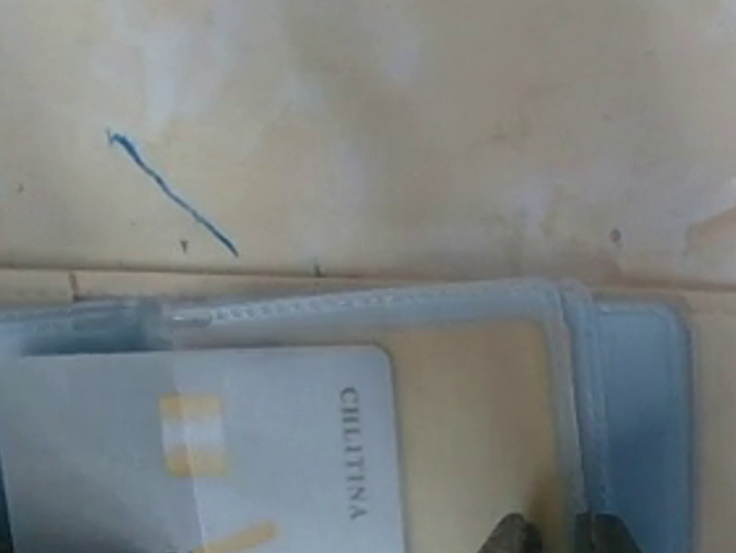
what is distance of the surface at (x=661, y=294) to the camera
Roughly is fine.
145 mm

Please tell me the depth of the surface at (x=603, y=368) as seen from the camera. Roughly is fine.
146 mm

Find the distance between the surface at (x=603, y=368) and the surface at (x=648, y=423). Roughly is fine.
9 mm

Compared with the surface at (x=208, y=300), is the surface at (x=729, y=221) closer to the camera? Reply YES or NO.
YES

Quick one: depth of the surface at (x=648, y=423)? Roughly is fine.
144 mm

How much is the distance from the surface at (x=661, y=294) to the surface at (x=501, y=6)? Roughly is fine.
42 mm

